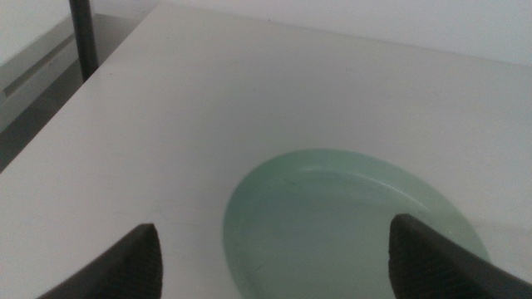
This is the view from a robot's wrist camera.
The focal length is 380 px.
does the gripper's pointing line pass within 5 centimetres of the mint green bowl at [349, 224]
(Y/N) Answer: N
Say whether the dark upright post at [81, 33] is less than 20 centimetres from the pincer tips. (Y/N) Answer: N
distance camera the mint green bowl at [349, 224]
Roughly is fine. Answer: 29 centimetres, roughly.
